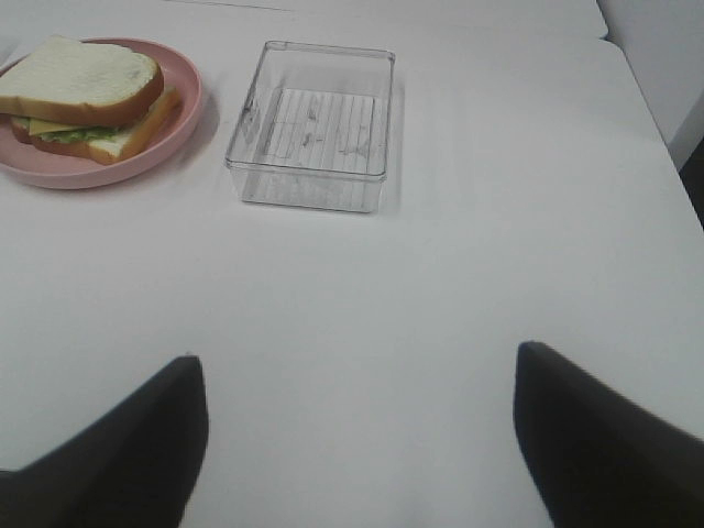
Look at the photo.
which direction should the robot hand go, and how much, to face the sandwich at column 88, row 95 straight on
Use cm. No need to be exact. 22 centimetres left and 2 centimetres up, roughly.
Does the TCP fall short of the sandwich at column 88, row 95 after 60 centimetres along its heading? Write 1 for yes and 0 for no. 0
